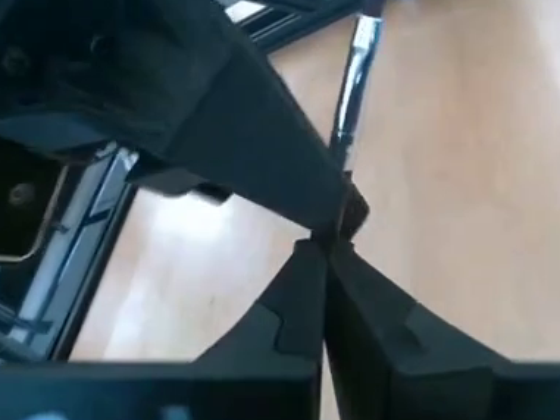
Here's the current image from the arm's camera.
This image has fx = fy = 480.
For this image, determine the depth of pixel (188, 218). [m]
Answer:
0.411
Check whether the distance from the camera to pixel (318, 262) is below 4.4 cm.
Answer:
No
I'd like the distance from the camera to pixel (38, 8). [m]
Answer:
0.095
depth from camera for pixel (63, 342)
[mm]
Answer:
382
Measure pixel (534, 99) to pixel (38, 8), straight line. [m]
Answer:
0.275
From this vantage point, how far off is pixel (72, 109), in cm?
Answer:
10.5
